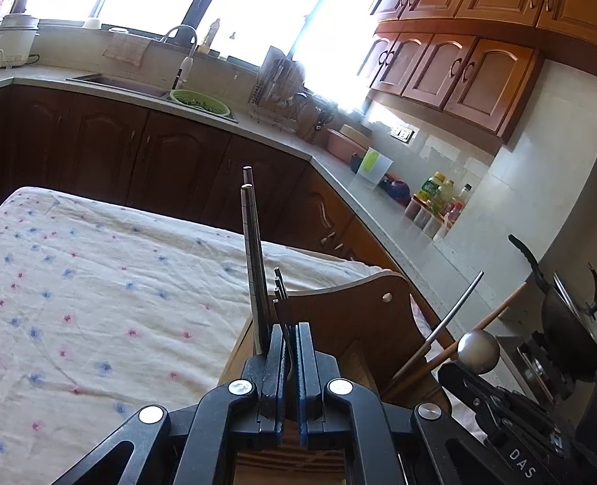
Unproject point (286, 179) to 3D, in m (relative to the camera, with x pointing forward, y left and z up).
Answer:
(1.271, 0.051, 0.283)

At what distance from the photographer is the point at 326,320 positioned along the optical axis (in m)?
0.174

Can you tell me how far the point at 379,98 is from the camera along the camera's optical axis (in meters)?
1.767

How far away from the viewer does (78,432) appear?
0.442 feet

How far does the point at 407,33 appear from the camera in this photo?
1.203 m

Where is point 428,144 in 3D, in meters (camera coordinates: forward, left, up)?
(1.365, -0.692, 0.526)

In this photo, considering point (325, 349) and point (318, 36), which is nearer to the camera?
point (325, 349)

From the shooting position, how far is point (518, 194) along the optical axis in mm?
704

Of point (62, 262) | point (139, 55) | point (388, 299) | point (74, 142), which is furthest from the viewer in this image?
point (139, 55)

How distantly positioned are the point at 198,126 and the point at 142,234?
822mm

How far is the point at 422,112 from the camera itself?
4.116ft

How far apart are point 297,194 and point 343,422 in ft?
4.050

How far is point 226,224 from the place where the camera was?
1320 millimetres

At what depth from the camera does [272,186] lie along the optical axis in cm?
127.2

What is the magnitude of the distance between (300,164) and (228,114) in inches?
16.39

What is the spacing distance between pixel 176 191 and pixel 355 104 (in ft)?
4.515

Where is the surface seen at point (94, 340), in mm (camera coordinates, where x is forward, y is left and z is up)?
(209, 190, -89)

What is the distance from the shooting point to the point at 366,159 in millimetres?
1174

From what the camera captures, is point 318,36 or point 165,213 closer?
point 165,213

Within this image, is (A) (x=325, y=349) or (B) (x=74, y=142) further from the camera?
(B) (x=74, y=142)

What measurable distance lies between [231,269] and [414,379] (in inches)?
11.32

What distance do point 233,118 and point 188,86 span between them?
0.439 m

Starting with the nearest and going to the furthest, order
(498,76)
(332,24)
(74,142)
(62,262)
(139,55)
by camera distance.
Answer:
(62,262)
(498,76)
(74,142)
(139,55)
(332,24)
